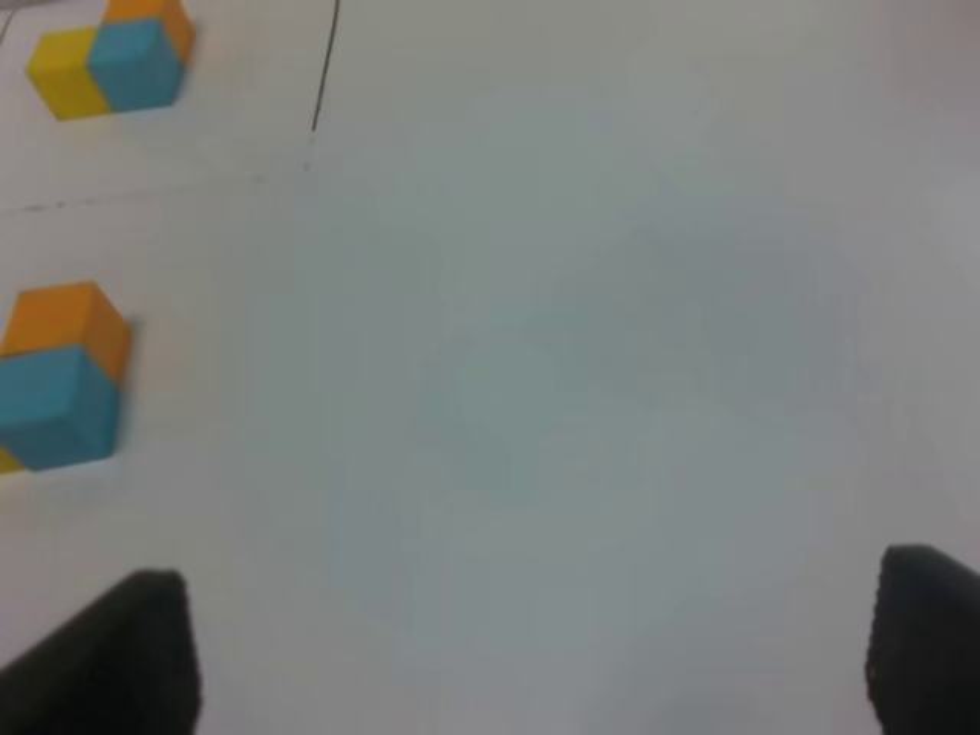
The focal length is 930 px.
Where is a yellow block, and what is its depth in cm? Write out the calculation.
Pixel: (63, 80)
Edges: (59, 33), (72, 118)
Apparent size = sqrt((72 - 59)^2 + (118 - 33)^2) = 86 px
Physical size: about 4.8 cm
Depth = focal length * physical size / apparent size = 930 * 4.8 / 86 = 51.9 cm
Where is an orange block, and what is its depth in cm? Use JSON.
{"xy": [52, 317], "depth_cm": 39.6}
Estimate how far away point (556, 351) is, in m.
0.394
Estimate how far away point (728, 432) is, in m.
0.362
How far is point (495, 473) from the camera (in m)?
0.360
